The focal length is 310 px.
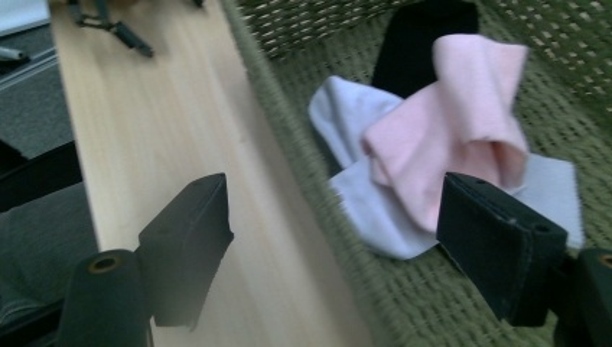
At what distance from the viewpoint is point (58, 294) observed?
35.0cm

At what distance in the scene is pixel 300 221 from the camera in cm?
26.0

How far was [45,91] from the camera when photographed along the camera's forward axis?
3.902 feet

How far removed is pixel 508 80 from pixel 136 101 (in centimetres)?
32.4

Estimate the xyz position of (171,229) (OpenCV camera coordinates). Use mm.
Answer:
(-30, 12, 70)

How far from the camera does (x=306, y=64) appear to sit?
0.990 ft

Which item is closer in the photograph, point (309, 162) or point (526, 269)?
point (526, 269)

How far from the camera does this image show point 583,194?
243 mm

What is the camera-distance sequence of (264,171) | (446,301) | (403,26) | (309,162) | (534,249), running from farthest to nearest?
(403,26) > (264,171) > (446,301) > (309,162) > (534,249)

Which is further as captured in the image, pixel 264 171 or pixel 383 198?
pixel 264 171

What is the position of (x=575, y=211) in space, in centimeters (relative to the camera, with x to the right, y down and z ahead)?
(19.3, 2.8, 22.3)

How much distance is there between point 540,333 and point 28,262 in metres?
0.495

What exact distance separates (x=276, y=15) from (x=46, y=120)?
4.234 ft

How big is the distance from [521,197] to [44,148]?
1411 millimetres

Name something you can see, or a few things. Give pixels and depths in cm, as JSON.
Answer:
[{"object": "limp pink cloth", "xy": [455, 123], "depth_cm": 20.7}]

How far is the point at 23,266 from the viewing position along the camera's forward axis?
35.1 centimetres

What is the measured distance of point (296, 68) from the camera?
0.301 metres

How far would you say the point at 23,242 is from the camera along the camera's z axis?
0.360m
